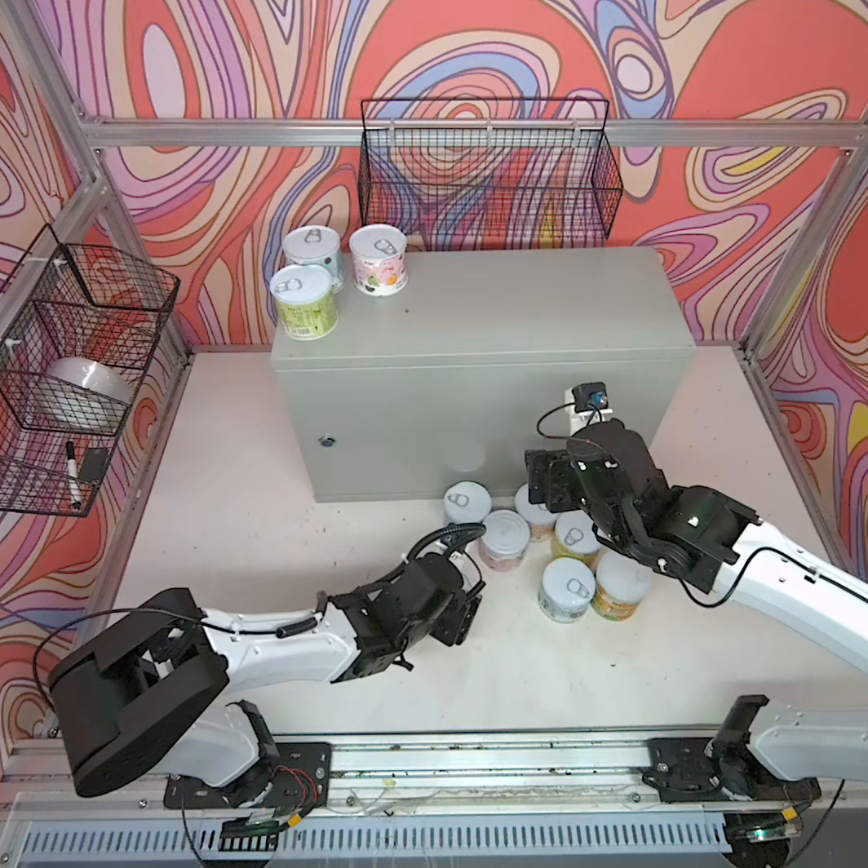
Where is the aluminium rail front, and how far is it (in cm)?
(419, 777), 76.2 cm
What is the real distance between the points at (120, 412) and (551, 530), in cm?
62.2
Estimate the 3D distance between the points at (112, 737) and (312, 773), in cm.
39.5
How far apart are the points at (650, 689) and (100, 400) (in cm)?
81.3
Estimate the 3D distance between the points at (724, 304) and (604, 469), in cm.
83.8
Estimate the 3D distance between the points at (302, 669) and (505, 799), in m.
0.360
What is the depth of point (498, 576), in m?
0.923
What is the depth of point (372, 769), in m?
0.764
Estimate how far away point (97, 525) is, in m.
0.979
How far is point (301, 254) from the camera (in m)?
0.772
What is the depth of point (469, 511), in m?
0.934
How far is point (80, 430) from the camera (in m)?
0.771
